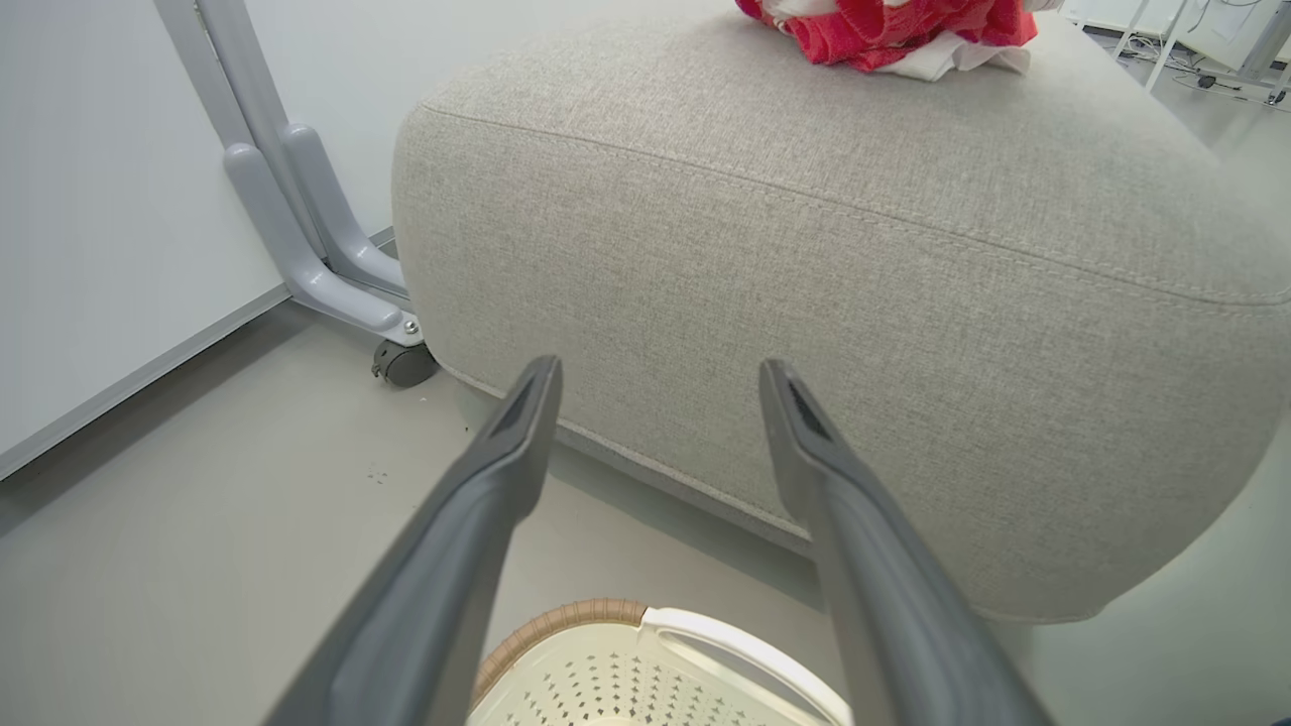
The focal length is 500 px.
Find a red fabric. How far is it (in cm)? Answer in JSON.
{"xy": [862, 36], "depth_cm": 27.4}
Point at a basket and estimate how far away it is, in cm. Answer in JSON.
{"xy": [611, 661], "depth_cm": 27.9}
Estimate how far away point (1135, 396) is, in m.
0.20
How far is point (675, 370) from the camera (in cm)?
29.1
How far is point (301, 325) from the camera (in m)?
0.63
